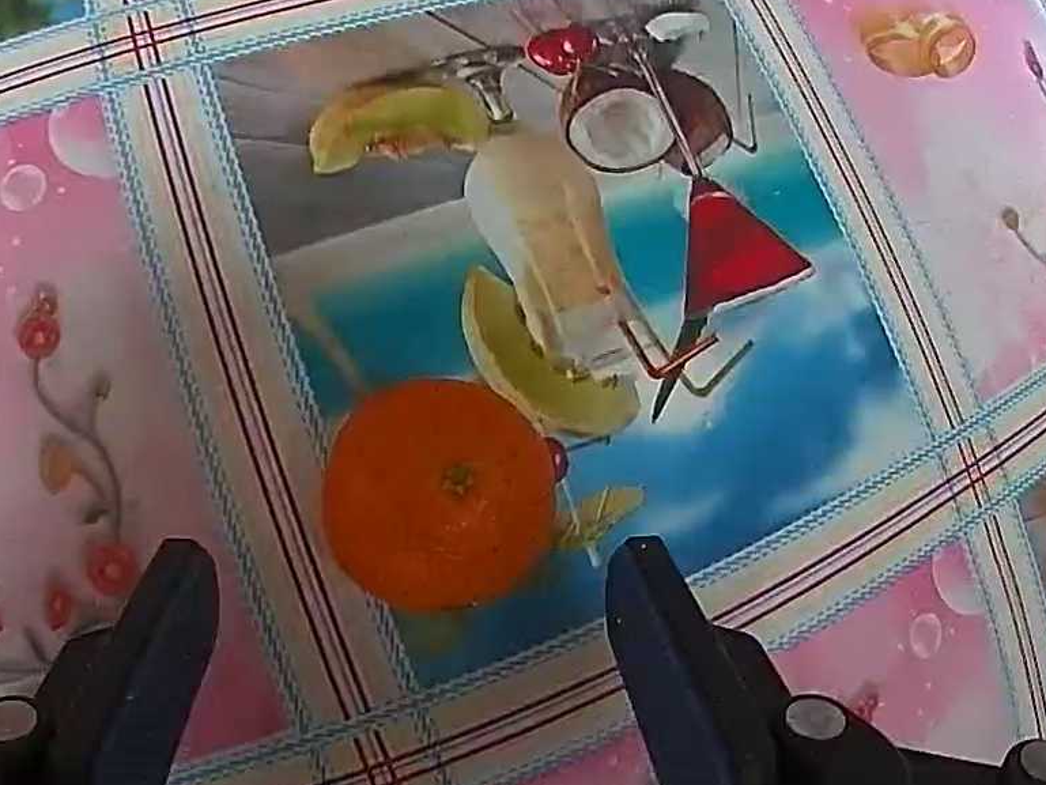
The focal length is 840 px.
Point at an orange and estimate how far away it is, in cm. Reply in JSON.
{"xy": [440, 486], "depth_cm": 11.5}
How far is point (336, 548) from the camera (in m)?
0.121
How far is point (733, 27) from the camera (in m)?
0.183
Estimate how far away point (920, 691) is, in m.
0.143
